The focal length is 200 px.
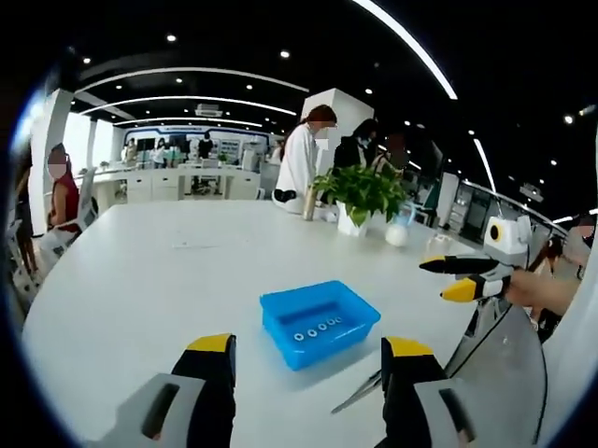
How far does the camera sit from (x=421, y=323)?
0.372m

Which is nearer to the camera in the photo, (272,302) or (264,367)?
(264,367)

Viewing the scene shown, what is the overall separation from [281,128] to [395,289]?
5259 mm

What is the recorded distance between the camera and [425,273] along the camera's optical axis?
2.043 ft

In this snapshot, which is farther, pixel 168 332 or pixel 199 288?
pixel 199 288

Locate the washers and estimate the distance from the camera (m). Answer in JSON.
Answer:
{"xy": [312, 332], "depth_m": 0.313}

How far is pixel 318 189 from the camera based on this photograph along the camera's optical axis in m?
0.847

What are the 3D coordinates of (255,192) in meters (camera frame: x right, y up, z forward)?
(-0.760, 0.671, 2.535)

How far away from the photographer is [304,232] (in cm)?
77.3

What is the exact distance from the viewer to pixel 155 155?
3.335m

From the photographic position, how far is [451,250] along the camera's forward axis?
996 millimetres

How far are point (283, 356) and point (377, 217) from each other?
1.284 meters

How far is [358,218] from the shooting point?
29.77 inches

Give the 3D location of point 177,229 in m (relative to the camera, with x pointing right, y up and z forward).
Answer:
(-0.462, 0.046, 0.567)

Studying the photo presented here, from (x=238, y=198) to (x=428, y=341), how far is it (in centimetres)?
275.6

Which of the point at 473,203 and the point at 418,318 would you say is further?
the point at 473,203

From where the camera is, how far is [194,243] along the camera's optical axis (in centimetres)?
51.0

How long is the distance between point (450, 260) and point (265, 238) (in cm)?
54.2

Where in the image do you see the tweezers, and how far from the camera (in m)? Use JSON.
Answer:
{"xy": [360, 391], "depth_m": 0.214}
